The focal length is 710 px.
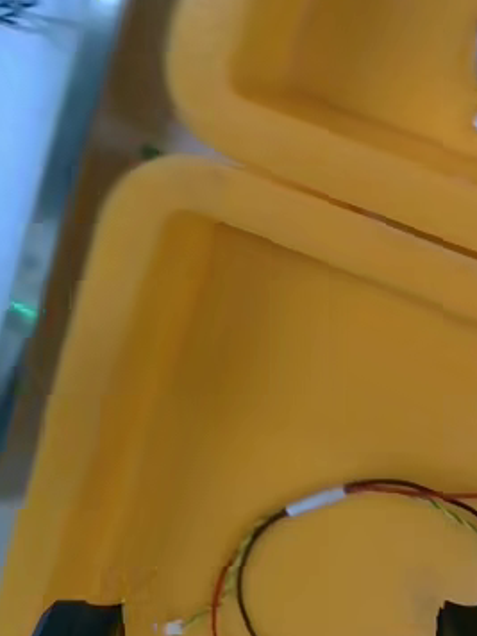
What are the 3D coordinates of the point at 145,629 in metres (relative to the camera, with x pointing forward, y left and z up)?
(0.312, 0.039, -0.134)

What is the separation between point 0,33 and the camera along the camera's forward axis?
0.245 meters

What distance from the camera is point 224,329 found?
0.263 metres

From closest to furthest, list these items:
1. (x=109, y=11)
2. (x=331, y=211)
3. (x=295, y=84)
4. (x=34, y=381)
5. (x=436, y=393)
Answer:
(x=331, y=211) < (x=109, y=11) < (x=295, y=84) < (x=436, y=393) < (x=34, y=381)

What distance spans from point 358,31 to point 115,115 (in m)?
0.089

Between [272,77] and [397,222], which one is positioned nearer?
[397,222]

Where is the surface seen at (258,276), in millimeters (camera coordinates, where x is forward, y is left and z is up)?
(254, -7, 15)

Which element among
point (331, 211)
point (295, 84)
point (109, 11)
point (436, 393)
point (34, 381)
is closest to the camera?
point (331, 211)

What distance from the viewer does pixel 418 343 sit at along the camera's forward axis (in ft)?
0.819

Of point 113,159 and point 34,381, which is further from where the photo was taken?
point 34,381

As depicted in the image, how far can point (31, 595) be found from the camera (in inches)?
9.15

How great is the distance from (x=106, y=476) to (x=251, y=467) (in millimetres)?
56

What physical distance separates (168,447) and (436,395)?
10.6 cm

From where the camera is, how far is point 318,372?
0.260 meters

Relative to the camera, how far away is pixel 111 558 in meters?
0.303

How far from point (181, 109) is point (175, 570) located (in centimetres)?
20.0

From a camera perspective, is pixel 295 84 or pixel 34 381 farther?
pixel 34 381

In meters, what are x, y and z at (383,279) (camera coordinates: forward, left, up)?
(0.180, -0.037, 0.010)

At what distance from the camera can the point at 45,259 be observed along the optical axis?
24.3 centimetres

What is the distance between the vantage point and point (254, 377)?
26.6 centimetres

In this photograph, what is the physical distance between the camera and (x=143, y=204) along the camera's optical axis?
0.186 meters

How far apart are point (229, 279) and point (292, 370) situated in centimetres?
4.1

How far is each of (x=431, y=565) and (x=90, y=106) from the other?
8.29 inches
